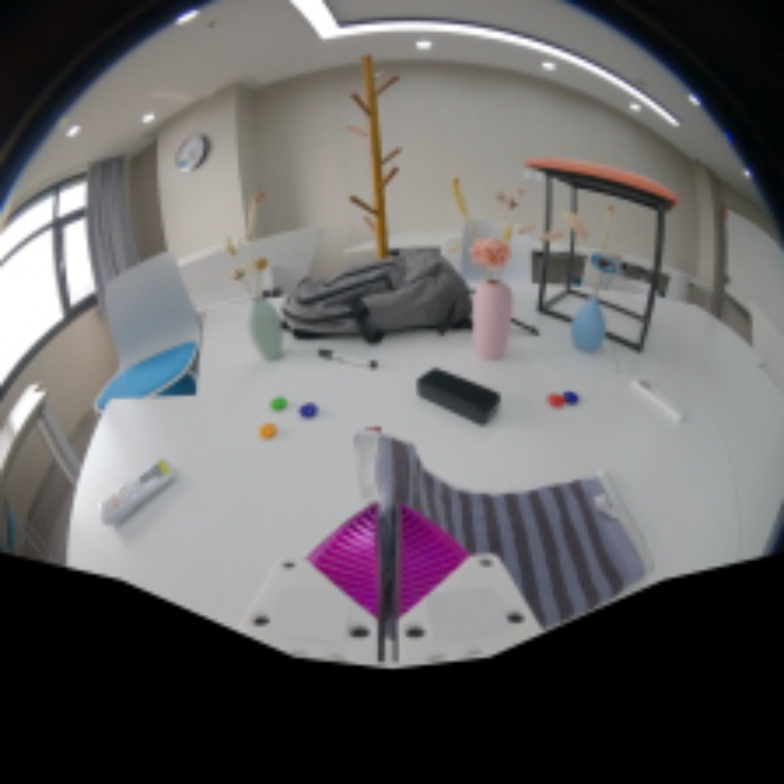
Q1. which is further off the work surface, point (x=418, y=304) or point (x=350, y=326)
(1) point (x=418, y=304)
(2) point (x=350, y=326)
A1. (1)

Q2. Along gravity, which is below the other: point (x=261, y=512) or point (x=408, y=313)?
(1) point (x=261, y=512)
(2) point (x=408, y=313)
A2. (1)

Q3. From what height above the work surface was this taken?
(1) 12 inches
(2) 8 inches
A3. (1)

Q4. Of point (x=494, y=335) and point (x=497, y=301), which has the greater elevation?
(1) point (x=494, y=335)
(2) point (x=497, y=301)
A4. (2)

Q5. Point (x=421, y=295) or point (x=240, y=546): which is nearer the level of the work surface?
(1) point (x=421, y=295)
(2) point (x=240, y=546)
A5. (2)

